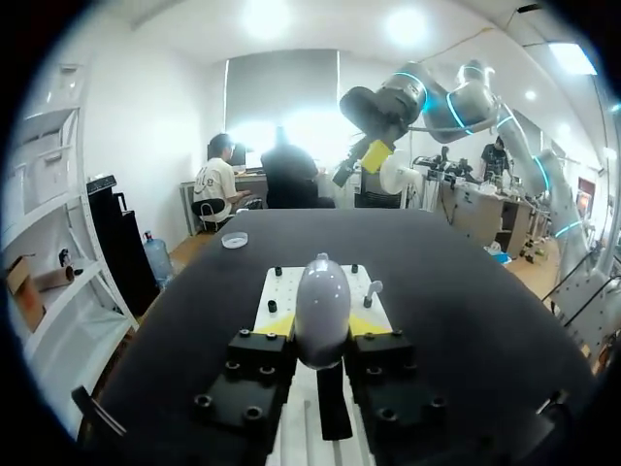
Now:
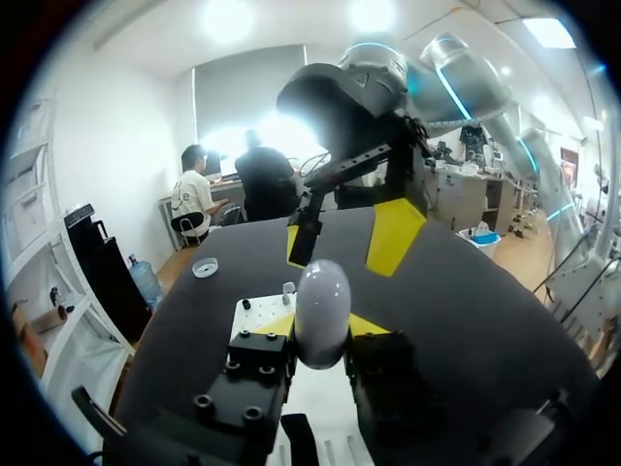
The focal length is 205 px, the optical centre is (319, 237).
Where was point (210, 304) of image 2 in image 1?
[238, 270]
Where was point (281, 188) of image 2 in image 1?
[304, 187]
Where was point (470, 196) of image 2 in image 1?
[485, 215]
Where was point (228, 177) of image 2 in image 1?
[252, 170]
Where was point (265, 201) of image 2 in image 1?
[288, 196]
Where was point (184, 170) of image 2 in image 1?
[210, 157]
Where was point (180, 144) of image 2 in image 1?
[208, 132]
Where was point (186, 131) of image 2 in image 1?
[215, 120]
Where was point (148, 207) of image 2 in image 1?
[170, 188]
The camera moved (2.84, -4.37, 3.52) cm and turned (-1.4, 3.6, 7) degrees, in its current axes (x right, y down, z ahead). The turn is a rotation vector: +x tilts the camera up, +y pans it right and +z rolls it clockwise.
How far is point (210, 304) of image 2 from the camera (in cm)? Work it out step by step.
Match in image 1: (238, 270)
Lens distortion: too large to triangulate
Depth ≈ 29.6 cm
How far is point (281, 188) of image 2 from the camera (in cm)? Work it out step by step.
Match in image 1: (304, 187)
Lens distortion: small
Corrected for the turn = (304, 187) rotated by (1.4, -3.6, -7) degrees = (284, 184)
Parallax in y = 184 - 188 = -4 px, too small to triangulate
Depth ≈ 164.9 cm
